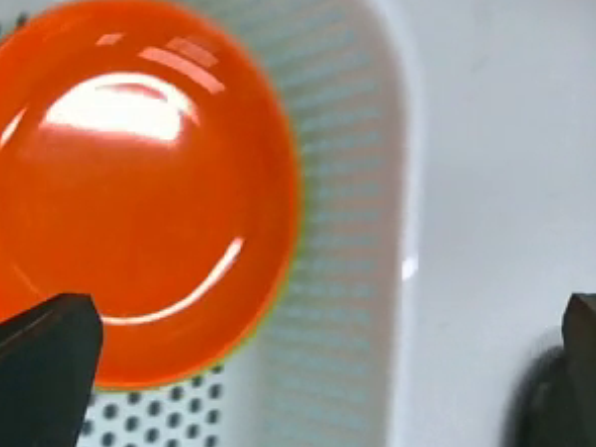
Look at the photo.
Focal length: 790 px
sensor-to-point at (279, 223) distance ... 35.3 cm
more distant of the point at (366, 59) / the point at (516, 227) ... The point at (516, 227)
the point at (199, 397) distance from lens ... 37.1 cm
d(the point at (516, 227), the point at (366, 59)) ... 23.8 cm
